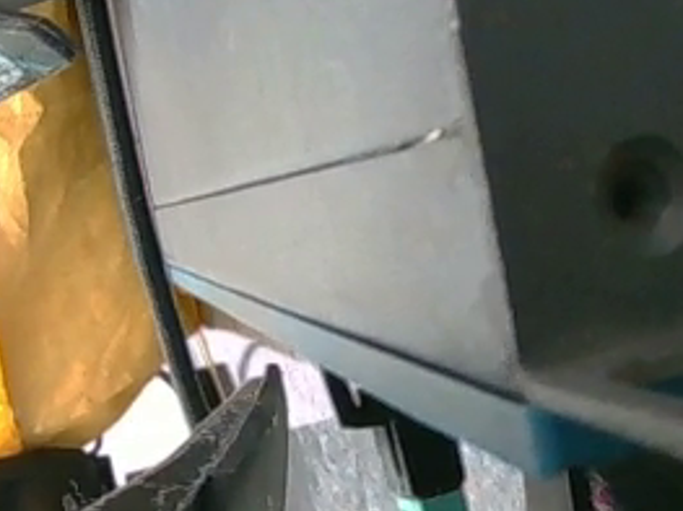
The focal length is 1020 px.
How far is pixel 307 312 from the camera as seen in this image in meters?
0.106

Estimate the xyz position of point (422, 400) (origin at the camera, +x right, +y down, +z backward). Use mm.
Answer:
(6, 11, -74)

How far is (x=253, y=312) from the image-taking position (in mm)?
145

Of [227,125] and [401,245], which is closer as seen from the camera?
[401,245]

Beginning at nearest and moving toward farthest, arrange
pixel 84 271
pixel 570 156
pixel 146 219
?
pixel 570 156 < pixel 146 219 < pixel 84 271

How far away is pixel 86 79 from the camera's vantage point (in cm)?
48.1

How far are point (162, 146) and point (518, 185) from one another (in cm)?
16.3

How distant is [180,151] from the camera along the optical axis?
182 millimetres

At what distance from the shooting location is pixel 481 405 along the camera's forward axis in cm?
6.2

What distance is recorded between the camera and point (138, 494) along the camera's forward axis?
0.101 meters

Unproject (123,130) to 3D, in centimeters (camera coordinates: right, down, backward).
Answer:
(-5.7, -3.3, -27.4)

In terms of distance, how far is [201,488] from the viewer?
0.332 feet

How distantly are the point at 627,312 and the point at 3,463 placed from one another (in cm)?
56.8

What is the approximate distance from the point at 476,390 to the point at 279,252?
0.182ft

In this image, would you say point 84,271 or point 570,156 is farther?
point 84,271

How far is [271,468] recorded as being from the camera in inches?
4.86

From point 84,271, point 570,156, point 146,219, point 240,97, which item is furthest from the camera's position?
point 84,271

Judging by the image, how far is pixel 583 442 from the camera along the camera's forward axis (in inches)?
2.19

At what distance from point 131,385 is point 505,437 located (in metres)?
0.589

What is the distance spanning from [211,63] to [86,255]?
427 mm

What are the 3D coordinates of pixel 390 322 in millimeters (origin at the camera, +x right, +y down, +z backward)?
(4, 5, -77)

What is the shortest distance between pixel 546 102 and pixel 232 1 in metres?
0.062

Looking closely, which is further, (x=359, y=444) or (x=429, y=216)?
(x=359, y=444)
